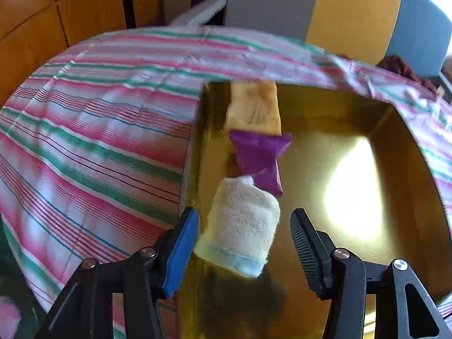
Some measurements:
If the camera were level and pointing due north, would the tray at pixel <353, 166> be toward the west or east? east
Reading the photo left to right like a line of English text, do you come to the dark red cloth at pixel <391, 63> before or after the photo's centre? after
